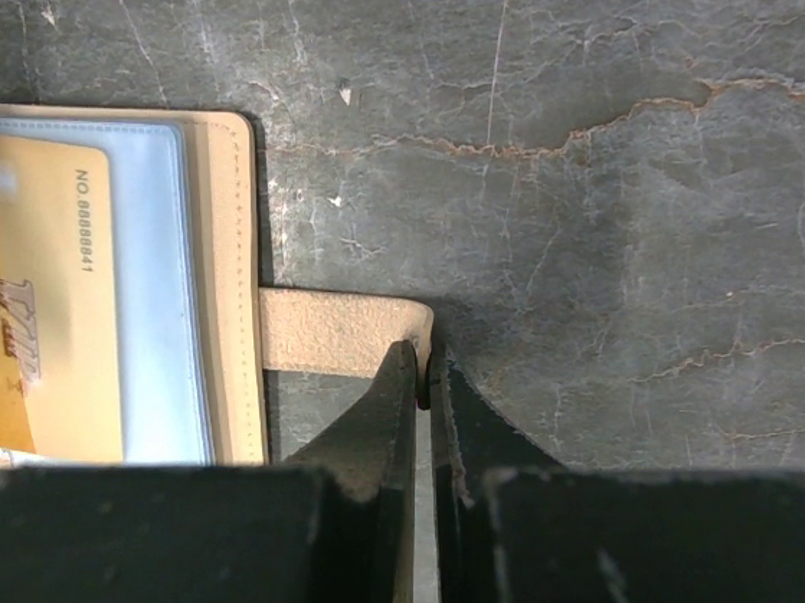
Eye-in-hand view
Question: What is the distance that the fingertips are from the card holder at <239, 268>? Report lengths in centimeters. Just the number.
Answer: 4.9

